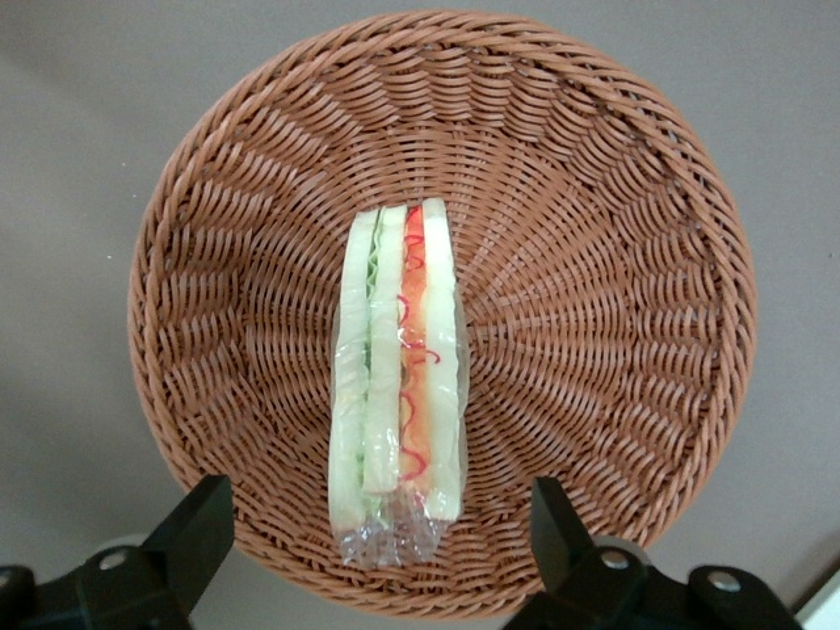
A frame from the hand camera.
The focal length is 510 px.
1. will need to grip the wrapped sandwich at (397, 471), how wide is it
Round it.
0.05 m
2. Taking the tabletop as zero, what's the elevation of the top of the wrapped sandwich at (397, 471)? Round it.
0.13 m
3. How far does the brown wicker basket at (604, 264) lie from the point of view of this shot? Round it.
0.27 m
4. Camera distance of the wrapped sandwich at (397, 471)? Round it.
0.18 m
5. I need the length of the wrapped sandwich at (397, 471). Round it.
0.15 m
